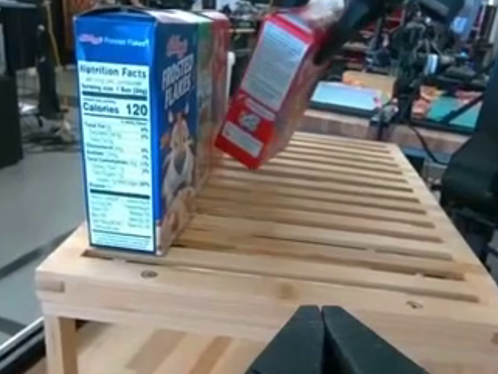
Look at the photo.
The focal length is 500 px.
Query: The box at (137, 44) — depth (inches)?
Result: 8.8
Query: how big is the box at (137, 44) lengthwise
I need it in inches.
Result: 4.6
